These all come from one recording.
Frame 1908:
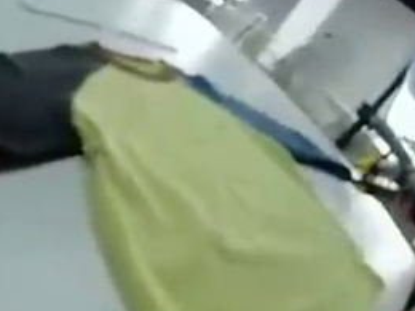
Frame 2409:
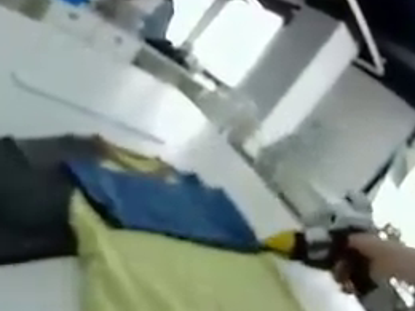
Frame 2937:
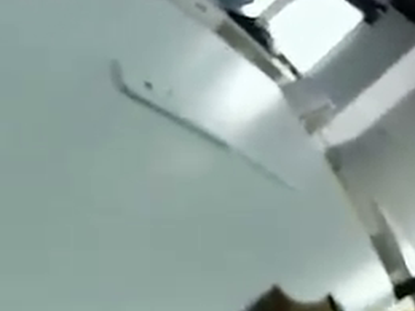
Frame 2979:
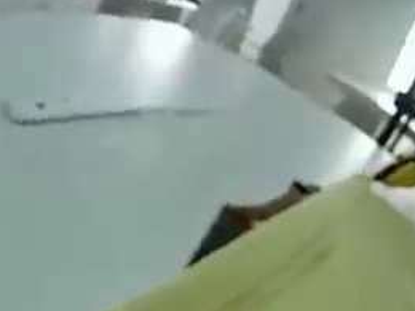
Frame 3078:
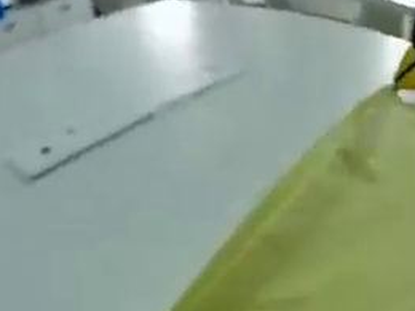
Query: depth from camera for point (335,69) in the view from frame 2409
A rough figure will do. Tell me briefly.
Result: 4498 mm from the camera.
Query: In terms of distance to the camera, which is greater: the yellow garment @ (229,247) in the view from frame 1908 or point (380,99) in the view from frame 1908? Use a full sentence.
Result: Point (380,99) in the view from frame 1908 is the more distant one.
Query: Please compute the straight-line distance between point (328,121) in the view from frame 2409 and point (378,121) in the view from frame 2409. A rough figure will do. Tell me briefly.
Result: Around 782 mm, point to point.
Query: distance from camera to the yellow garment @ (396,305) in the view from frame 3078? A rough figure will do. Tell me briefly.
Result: Estimated at 132 mm.
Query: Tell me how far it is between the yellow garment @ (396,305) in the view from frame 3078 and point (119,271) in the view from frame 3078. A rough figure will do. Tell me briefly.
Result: approx 141 mm
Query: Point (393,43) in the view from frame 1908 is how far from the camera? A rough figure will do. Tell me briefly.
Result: About 3987 mm.
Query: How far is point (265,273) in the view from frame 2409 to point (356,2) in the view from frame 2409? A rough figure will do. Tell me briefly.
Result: roughly 3967 mm
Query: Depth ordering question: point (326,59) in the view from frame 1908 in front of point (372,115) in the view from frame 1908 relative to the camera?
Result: no
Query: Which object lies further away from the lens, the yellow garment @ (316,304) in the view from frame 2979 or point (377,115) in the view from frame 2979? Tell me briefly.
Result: Point (377,115) in the view from frame 2979, it's more distant.
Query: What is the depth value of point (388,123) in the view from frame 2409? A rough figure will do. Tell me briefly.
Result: It's roughly 4325 mm from the lens.
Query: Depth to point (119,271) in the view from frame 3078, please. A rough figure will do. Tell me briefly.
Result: Depth: 159 mm.
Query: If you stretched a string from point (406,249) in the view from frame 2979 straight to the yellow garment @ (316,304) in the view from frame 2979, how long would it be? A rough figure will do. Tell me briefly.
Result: 195 mm
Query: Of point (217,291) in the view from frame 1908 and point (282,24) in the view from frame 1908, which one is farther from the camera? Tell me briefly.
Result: Point (282,24) in the view from frame 1908 is further away.
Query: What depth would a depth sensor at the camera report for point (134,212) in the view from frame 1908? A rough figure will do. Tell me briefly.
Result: About 216 mm.
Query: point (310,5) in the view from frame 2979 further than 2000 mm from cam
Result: yes
